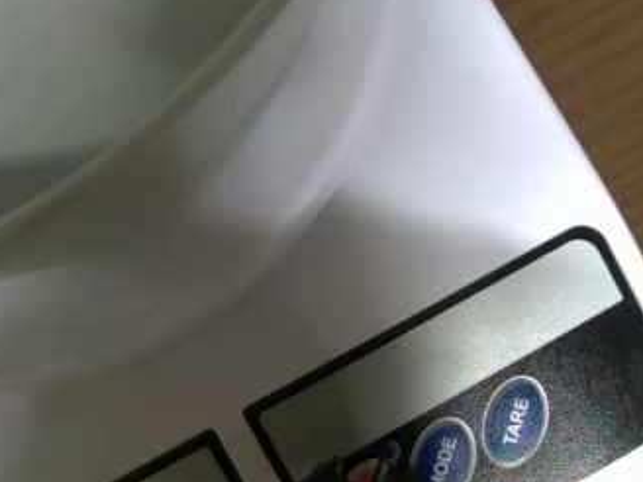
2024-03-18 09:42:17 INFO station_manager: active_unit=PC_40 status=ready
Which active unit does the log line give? PC_40
Find the distance between the TARE button @ column 516, row 422 and the camera. No need to be exact. 0.10m
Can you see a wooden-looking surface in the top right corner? Yes, a brown one
Work out how far the TARE button @ column 516, row 422 is from the surface at column 538, row 314. No need to be exact. 0.02m
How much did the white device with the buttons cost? Can't tell from the photo
The surface at column 142, row 345 — depth? No need to be exact. 0.10m
closer one? the surface at column 593, row 0 / the MODE button @ column 442, row 455 The MODE button @ column 442, row 455
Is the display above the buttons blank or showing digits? Blank
